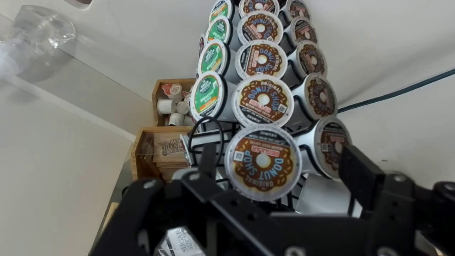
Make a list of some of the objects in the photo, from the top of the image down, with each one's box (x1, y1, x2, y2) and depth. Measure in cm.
- clear plastic bottle: [0, 5, 75, 79], 41.5 cm
- white creamer cup: [232, 75, 294, 127], 21.3 cm
- wooden box: [152, 78, 196, 126], 52.7 cm
- white creamer cup: [157, 98, 176, 115], 52.6 cm
- white creamer cup: [168, 113, 184, 126], 54.0 cm
- white creamer cup: [291, 116, 352, 179], 20.4 cm
- wooden box: [131, 127, 192, 181], 43.9 cm

